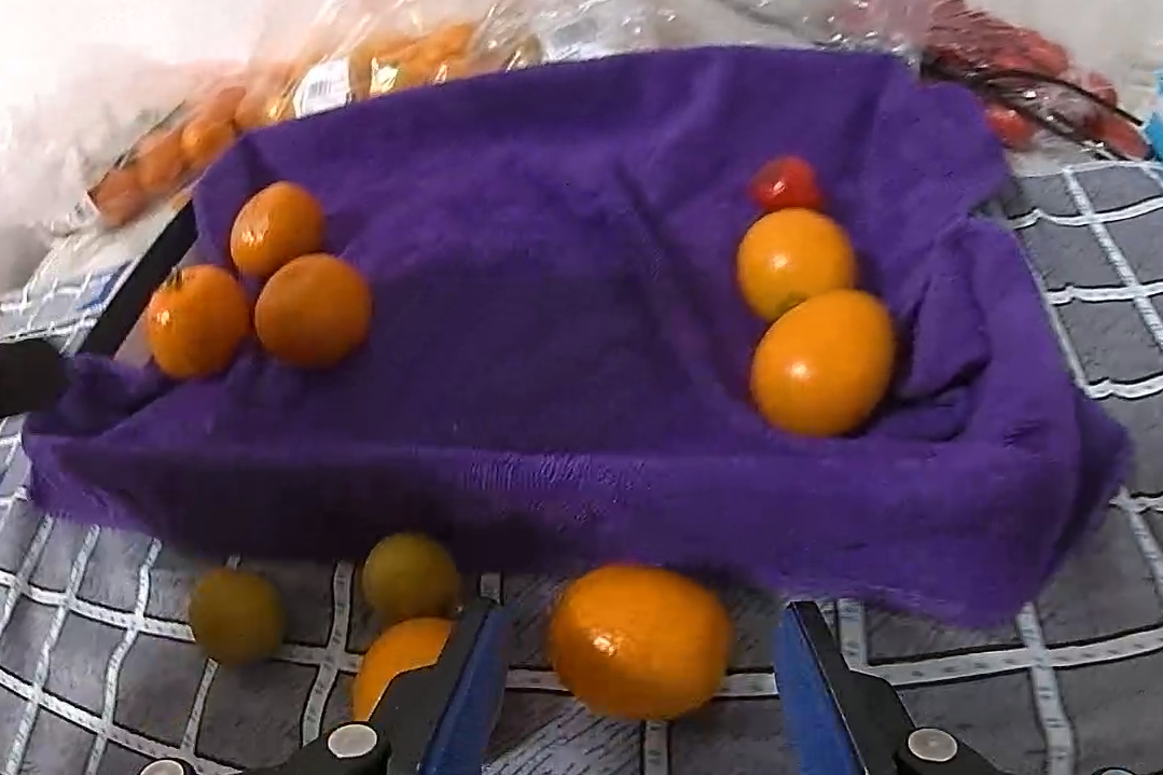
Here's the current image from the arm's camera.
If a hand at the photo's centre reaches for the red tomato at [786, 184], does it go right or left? right
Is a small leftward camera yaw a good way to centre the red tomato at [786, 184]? no
